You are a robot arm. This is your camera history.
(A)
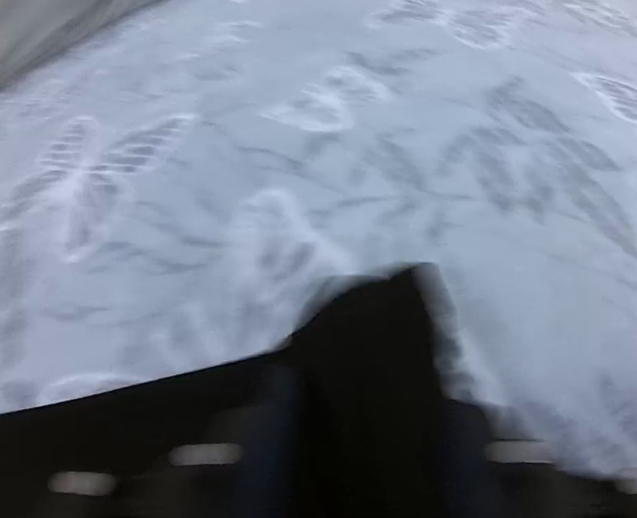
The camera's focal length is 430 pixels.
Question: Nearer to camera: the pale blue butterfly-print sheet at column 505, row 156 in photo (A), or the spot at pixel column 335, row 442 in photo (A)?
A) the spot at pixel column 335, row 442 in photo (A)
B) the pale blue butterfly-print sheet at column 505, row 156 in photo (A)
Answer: A

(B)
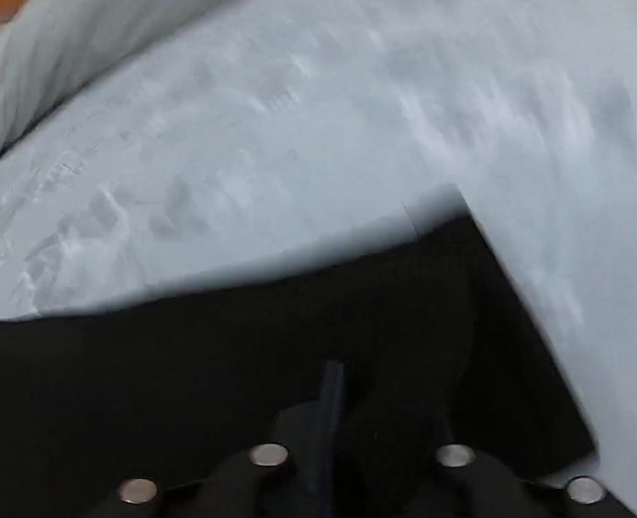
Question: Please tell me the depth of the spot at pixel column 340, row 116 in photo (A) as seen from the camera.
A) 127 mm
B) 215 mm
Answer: B

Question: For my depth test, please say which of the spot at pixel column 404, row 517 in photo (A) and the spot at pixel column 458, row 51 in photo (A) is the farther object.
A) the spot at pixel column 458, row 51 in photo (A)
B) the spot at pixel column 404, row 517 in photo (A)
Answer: A

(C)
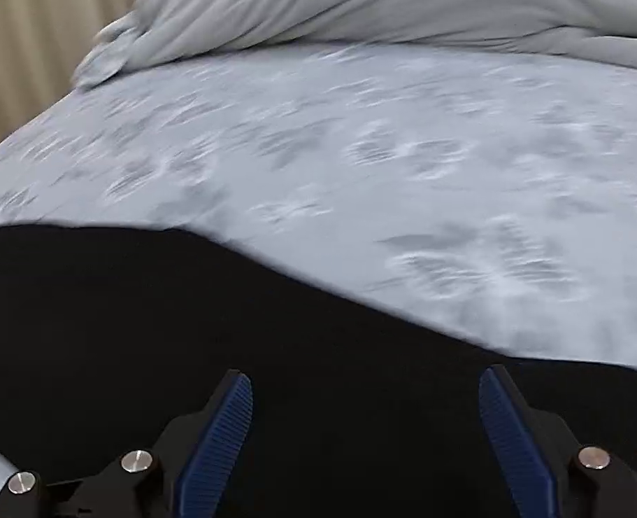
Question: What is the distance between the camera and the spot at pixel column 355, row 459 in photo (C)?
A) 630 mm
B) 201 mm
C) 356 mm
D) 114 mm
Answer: B

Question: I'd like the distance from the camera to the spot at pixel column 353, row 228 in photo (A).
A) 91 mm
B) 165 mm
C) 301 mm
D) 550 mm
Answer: B

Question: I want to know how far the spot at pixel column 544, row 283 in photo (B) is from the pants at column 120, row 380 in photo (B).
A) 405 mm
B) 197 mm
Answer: B

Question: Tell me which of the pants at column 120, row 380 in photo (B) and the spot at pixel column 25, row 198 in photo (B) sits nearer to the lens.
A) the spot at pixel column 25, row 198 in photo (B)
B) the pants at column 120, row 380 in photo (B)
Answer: B

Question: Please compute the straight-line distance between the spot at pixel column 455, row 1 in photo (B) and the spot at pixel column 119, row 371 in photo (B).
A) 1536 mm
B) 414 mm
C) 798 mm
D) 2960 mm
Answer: B

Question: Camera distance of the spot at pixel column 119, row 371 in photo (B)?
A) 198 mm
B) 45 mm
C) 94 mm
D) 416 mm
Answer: A

